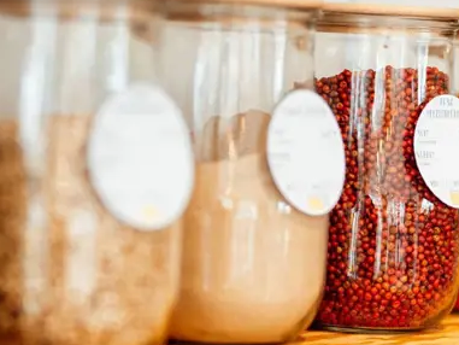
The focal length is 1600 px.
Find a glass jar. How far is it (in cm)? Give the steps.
Position in the image: (383, 170)
Edges: (381, 6), (393, 329)
Apparent span = sqrt((393 - 381)^2 + (329 - 6)^2) = 323 px
Real span ≈ 21.2 cm
Depth = focal length * real span / apparent span = 1600 * 21.2 / 323 = 105.0 cm
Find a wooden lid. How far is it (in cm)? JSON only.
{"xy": [393, 11], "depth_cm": 104.7}
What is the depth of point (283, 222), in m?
0.98
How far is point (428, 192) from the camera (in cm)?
105.4
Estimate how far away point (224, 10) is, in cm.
96.9
